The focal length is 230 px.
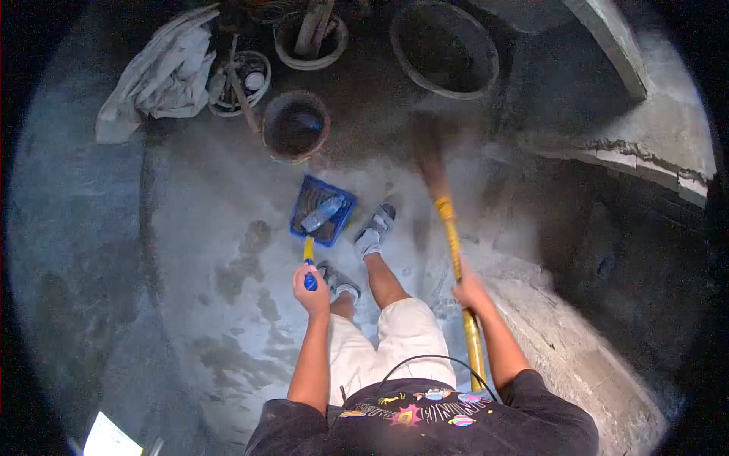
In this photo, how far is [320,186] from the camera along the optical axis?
3.498 ft

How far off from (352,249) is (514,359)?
2.992 ft

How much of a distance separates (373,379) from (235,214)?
0.990 metres

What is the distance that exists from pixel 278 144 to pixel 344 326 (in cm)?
74.0

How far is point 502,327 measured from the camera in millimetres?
431

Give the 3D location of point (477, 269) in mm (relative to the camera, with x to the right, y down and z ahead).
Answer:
(656, 214, 1243)

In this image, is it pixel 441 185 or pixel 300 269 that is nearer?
pixel 300 269

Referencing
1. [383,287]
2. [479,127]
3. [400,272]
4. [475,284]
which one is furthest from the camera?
[400,272]

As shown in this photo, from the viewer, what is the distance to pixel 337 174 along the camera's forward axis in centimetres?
106.1

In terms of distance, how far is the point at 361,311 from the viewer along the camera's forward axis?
4.452 feet

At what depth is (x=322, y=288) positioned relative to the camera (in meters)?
0.544

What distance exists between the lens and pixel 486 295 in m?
0.500

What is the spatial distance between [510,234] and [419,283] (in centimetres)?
62.8

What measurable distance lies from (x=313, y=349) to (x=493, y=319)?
1.355 feet

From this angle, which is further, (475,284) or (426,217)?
(426,217)

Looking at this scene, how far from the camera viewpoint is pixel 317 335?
1.653 feet

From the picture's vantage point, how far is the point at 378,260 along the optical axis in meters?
1.023

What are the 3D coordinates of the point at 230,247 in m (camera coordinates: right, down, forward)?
(-0.724, 0.081, 1.118)

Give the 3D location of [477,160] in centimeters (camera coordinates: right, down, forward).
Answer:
(57.2, -36.6, 105.2)

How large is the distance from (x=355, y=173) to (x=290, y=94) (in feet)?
1.568

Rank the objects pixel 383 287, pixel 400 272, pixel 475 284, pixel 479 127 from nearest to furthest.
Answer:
pixel 475 284 < pixel 383 287 < pixel 479 127 < pixel 400 272

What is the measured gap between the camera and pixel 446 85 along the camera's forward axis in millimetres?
926

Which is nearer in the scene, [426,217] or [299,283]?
[299,283]
